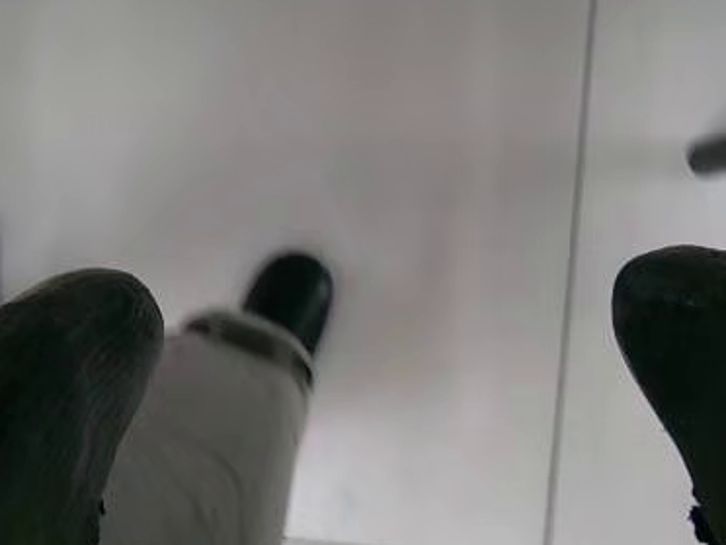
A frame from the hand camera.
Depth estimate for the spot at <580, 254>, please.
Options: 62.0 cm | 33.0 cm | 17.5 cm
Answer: 62.0 cm
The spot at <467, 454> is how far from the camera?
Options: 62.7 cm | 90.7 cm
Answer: 62.7 cm
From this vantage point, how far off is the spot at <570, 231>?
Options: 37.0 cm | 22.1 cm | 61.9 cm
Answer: 61.9 cm
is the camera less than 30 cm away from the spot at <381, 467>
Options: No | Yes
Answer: No
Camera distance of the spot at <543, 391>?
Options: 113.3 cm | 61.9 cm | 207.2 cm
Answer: 61.9 cm
